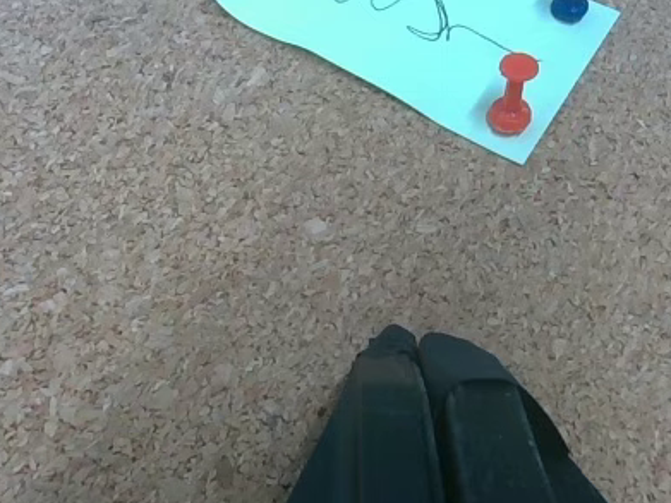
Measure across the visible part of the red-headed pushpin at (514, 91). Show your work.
Physical span ≈ 1.5 cm
Endpoints: (504, 134), (524, 54)
Span in pixels = √((524 − 504)² + (134 − 54)²) = 82 px
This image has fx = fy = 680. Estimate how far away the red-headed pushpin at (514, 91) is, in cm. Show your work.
Depth = focal length × physical span / span in pixels = 680 × 1.5 / 82 = 12.4 cm
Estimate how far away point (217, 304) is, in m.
0.108
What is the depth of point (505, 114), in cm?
12.6
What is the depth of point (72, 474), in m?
0.095
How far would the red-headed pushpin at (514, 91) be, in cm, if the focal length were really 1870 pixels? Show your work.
Depth = focal length × physical span / span in pixels = 1870 × 1.5 / 82 = 34.2 cm
